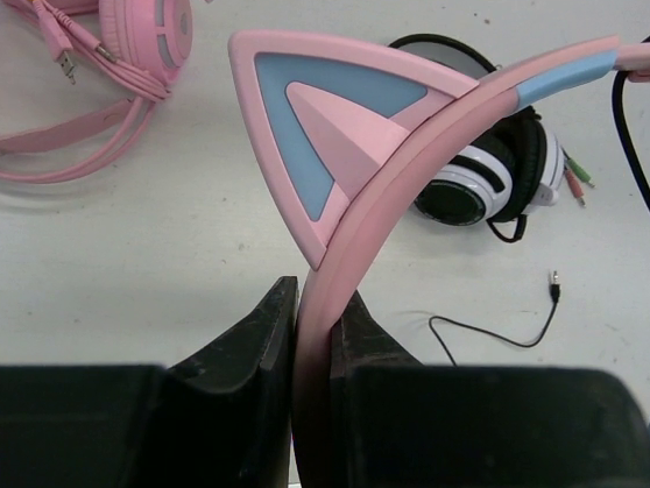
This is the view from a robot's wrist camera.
Prompt: I'd like the distance from the camera to the pink headband at (437,129). I need it in inches. No need to be exact. Don't use digits.
Response: Four inches.

Prompt: Could you check which is nearer to the camera, the loose plug at (553,289) or the surface at (91,176)?
Response: The surface at (91,176).

Prompt: Seen from the camera, which is farther off, the white-and-black headphones at (484,176) or the cat ear at (320,118)?
Response: The white-and-black headphones.

Prompt: Is it more than 6.8 inches from the camera to the surface at (193,155)? Answer yes or no.
Response: Yes.

Prompt: The surface at (480,339) is how far from the camera in inches? No need to be exact. Don't use digits.
Response: Eighteen inches.

Prompt: Which one is more in the foreground, the surface at (296,119) or the surface at (136,320)?
Response: The surface at (296,119).

